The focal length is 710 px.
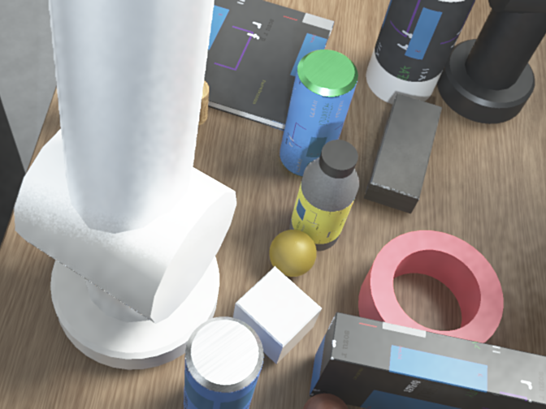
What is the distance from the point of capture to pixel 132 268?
1.519 feet

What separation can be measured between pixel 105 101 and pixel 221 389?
0.208 meters

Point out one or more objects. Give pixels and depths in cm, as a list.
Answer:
- bottle (327, 194): 59.9 cm
- can (317, 106): 62.2 cm

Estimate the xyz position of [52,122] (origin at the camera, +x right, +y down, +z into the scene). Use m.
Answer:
(-0.225, -0.084, 0.719)

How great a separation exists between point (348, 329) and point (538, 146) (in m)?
0.363

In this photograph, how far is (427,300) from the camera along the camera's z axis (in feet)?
2.180

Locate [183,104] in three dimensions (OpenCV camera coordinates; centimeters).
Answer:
(-4.9, -5.5, 38.7)

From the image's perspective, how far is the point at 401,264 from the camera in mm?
644

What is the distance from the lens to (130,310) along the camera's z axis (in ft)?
1.845

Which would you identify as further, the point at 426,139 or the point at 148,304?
the point at 426,139

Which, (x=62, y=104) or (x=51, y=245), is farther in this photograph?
(x=51, y=245)

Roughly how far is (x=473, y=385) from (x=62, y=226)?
1.026 ft

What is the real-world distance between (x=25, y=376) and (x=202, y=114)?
304mm

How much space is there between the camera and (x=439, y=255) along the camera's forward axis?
0.644m

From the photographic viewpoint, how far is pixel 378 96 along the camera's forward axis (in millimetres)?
785

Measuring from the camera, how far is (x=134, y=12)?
12.64 inches

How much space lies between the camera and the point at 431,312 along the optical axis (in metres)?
0.659

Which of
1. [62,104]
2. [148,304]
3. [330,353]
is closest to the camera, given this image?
[62,104]
